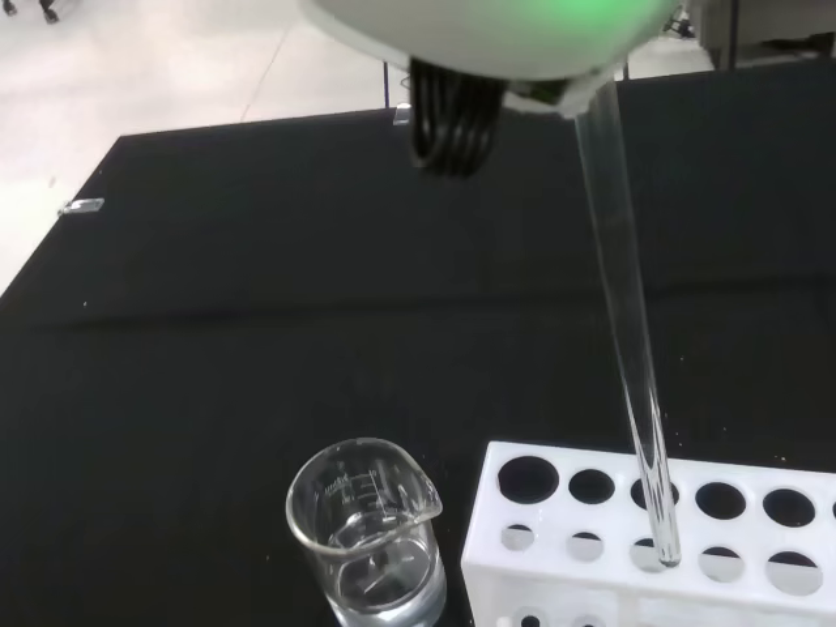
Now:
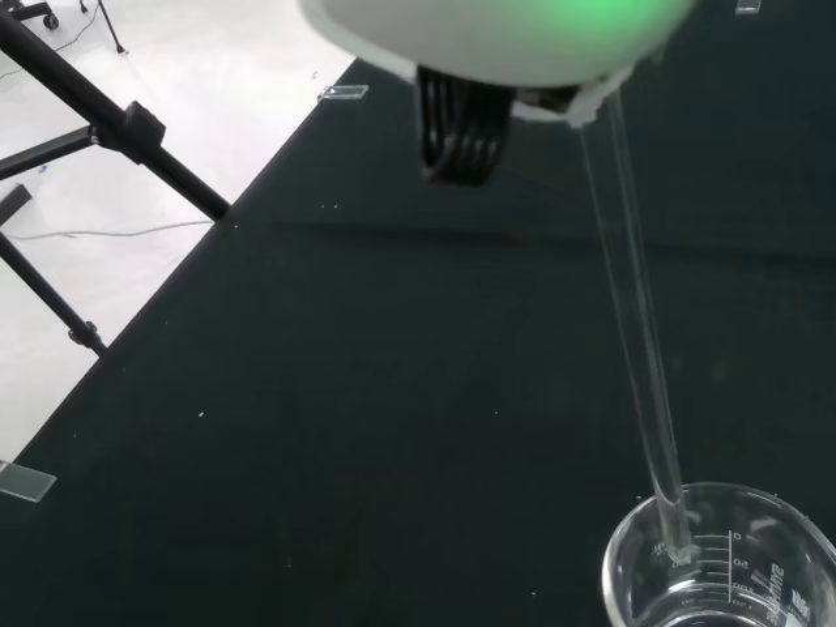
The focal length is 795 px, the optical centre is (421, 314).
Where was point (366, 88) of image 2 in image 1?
[102, 201]
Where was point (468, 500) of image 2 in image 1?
[217, 507]
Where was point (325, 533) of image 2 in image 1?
[106, 557]
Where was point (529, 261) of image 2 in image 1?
[252, 326]
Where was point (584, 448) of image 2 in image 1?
[300, 452]
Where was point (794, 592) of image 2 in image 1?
[412, 498]
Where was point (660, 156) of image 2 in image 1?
[343, 236]
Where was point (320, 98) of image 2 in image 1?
[60, 213]
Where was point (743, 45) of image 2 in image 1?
[397, 148]
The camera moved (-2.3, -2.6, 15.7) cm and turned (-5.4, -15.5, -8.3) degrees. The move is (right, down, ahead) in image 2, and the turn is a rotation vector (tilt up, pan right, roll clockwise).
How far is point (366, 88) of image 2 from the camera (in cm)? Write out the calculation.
Same point in image 1: (102, 201)
Lens distortion: small
Corrected for the turn = (102, 201) rotated by (5.4, 15.5, 8.3) degrees = (352, 105)
Parallax in y = 105 - 88 = 17 px
Pixels from centre = 105 - 314 = -209 px
Depth = (focal length × move down - pixels from centre × move ahead) / parallax = (795 × (-2.6) - (-209) × 15.7) / 17 = (-2067 - (-3281.3)) / 17 = 1214.3 / 17 = 71.4 cm
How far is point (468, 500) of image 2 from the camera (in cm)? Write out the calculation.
Same point in image 1: (217, 507)
Lens distortion: small
Corrected for the turn = (217, 507) rotated by (5.4, 15.5, 8.3) degrees = (418, 409)
Parallax in y = 409 - 500 = -91 px
Pixels from centre = 409 - 314 = 95 px
Depth = (focal length × move down - pixels from centre × move ahead) / parallax = (795 × (-2.6) - 95 × 15.7) / (-91) = (-2067 - 1491.5) / (-91) = -3558.5 / (-91) = 39.1 cm
